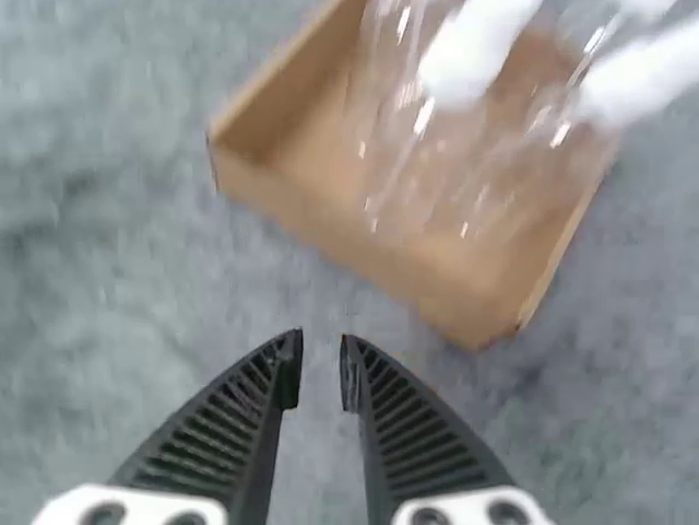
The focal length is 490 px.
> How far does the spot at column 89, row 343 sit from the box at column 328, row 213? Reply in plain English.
Looks like 12.0 cm.
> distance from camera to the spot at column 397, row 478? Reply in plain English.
I'd estimate 8.4 cm.
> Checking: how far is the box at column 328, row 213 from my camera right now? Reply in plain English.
It's 20.6 cm away.
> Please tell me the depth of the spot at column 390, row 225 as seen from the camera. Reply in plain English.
Depth: 25.0 cm.
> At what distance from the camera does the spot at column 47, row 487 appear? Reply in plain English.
19.8 cm.
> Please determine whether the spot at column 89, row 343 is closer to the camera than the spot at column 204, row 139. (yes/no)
Yes.
